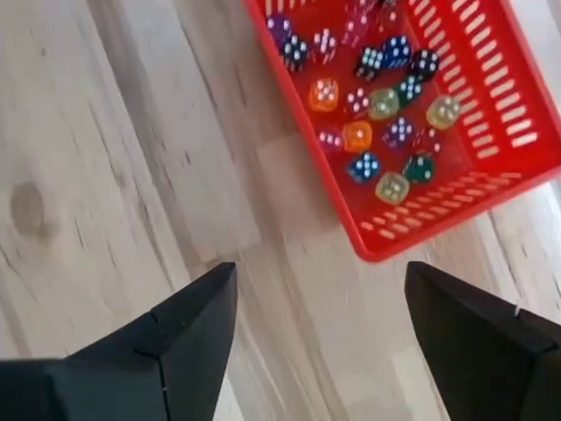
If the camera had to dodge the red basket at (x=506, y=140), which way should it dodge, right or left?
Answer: left
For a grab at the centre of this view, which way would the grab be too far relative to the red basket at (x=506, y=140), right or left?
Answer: left
